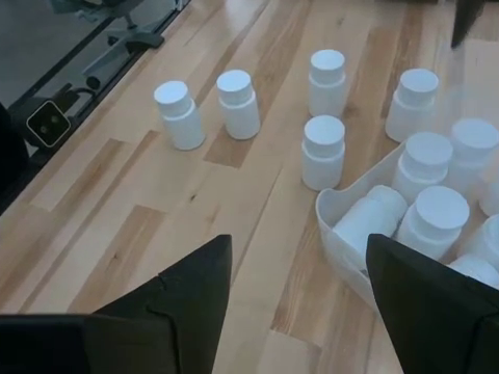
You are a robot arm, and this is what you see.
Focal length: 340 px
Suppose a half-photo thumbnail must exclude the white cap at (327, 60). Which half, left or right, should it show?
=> left
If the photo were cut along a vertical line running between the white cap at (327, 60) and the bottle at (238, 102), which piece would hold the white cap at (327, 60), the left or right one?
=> right
